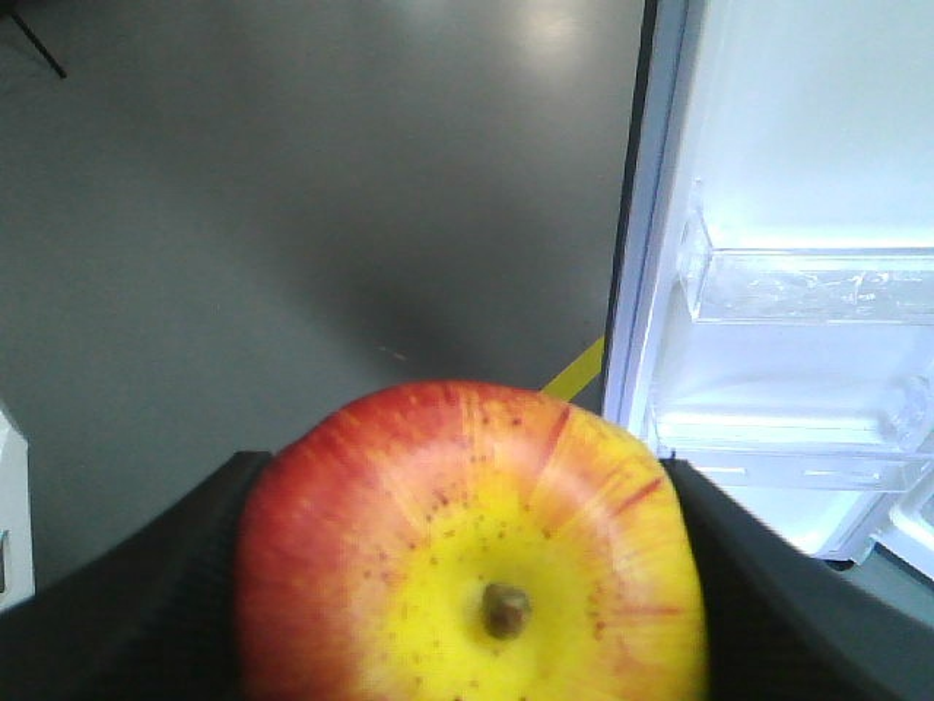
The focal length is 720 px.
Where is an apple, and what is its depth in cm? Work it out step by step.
Pixel: (464, 541)
Endpoints: (238, 541), (688, 541)
Size in the image = 688 − 238 = 450 px
Real size ≈ 5.9 cm
Depth = focal length × real size ÷ size in the image = 720 × 5.9 ÷ 450 = 9.4 cm
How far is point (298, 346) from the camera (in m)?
1.473
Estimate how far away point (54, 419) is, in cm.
139.5
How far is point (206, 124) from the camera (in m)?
2.037
